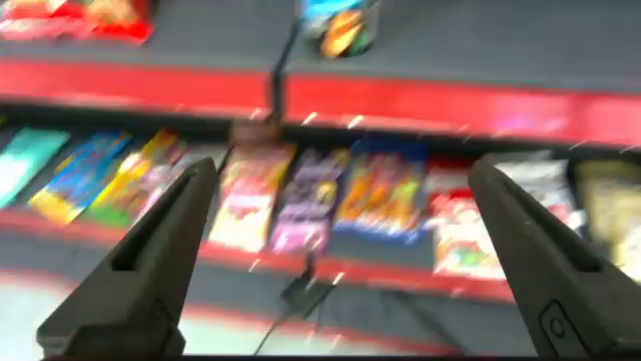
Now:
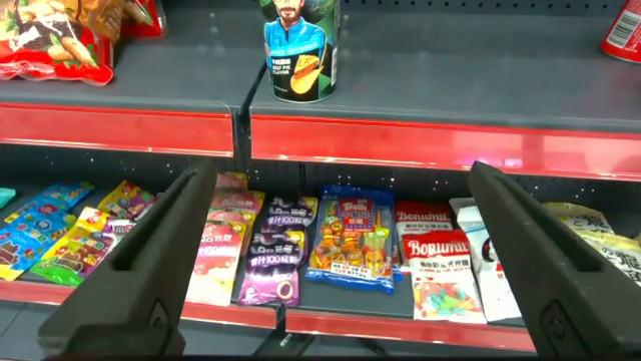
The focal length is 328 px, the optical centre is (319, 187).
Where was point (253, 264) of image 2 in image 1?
[285, 213]
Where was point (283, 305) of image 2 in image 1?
[312, 253]
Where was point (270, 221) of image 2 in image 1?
[302, 171]
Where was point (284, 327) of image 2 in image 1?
[312, 273]
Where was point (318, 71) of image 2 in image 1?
[357, 28]
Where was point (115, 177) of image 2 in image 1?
[154, 125]
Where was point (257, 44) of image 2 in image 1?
out of view
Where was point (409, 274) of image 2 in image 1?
[436, 227]
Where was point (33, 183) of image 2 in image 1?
[80, 129]
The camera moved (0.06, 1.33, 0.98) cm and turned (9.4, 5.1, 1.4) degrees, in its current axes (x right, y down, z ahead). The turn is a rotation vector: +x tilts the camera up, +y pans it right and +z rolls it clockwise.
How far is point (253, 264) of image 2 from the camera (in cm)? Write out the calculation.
Match in image 1: (285, 213)
Lens distortion: small
Without the rotation = (285, 213) rotated by (-9.4, -5.1, -1.4) degrees = (255, 270)
Shift in y = 270 − 264 = 6 px, too small to triangulate
Estimated depth ≈ 62.8 cm
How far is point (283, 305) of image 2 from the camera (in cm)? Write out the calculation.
Match in image 1: (312, 253)
Lens distortion: small
Without the rotation = (312, 253) rotated by (-9.4, -5.1, -1.4) degrees = (284, 313)
Shift in y = 313 − 305 = 8 px, too small to triangulate
Estimated depth ≈ 57.8 cm
